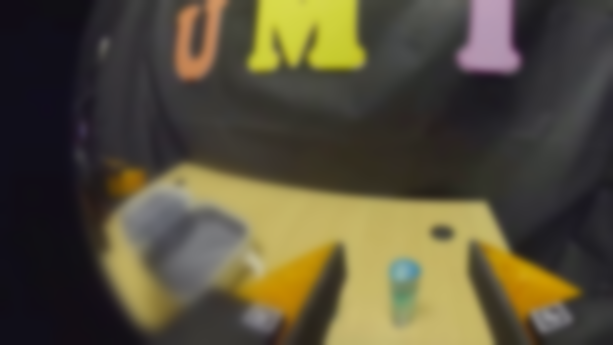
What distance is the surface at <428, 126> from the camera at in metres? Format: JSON {"answer_m": 0.664}
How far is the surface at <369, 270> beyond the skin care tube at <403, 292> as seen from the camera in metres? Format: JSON {"answer_m": 0.217}
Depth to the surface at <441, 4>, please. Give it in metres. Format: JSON {"answer_m": 0.518}
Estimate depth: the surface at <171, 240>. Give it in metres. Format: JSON {"answer_m": 0.603}
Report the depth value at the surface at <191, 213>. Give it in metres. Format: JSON {"answer_m": 0.651}
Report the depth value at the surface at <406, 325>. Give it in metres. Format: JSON {"answer_m": 0.398}
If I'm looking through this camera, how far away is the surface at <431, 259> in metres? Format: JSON {"answer_m": 0.539}
